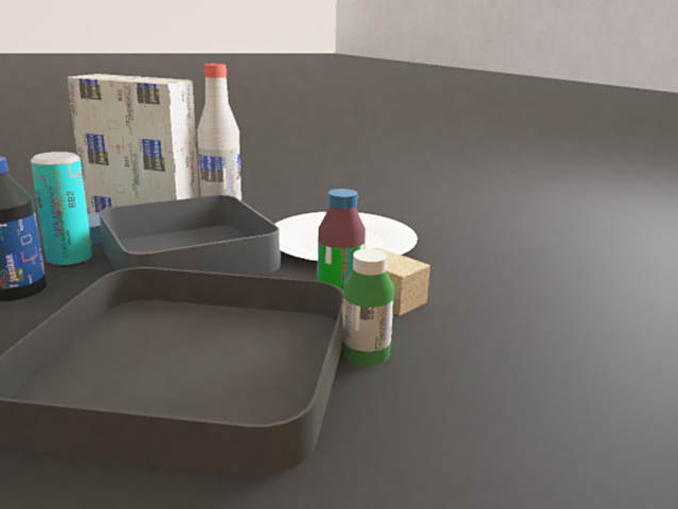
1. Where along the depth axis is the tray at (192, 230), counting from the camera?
approx. 88.0 cm
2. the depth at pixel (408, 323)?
approx. 63.3 cm
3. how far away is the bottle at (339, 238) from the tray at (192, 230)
approx. 34.2 cm
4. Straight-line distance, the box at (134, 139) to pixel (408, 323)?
approx. 48.5 cm
